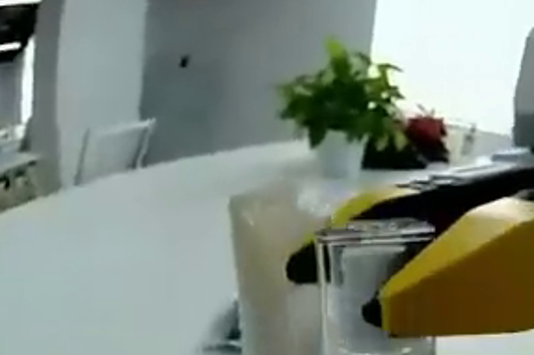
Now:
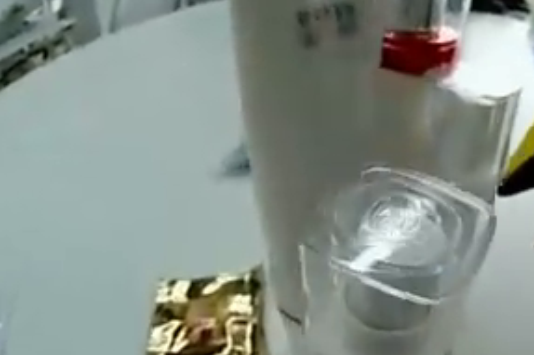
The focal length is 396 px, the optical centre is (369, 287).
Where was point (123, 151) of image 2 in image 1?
[110, 323]
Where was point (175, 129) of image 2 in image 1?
[153, 307]
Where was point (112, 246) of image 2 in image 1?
out of view
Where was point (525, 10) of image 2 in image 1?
[446, 160]
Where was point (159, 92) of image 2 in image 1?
[132, 266]
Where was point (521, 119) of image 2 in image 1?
hidden
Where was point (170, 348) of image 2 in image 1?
out of view
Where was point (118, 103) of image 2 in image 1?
[96, 271]
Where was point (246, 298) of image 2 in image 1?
out of view
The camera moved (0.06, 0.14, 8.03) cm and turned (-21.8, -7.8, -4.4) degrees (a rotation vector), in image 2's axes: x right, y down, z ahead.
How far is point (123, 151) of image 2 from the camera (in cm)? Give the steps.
Same point in image 1: (110, 323)
Lens distortion: too large to triangulate
Depth by eye ≈ 28.8 cm
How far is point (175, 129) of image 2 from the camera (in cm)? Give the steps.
Same point in image 1: (153, 307)
Lens distortion: too large to triangulate
Depth by eye ≈ 31.2 cm
